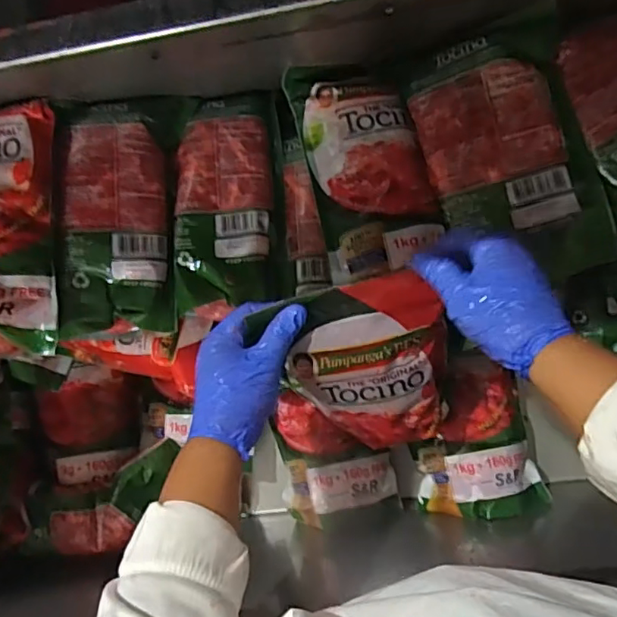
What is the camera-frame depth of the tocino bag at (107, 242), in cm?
50.5
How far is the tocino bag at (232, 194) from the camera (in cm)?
52.3
